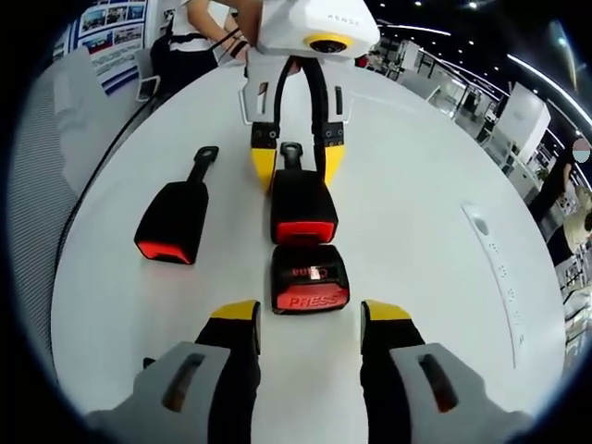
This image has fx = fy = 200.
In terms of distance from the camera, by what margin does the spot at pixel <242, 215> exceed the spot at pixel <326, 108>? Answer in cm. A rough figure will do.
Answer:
The gap is 2 cm.
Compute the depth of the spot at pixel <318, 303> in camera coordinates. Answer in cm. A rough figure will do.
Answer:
It's roughly 11 cm from the lens.
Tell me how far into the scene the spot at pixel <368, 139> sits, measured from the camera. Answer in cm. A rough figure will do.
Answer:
Somewhere near 29 cm.
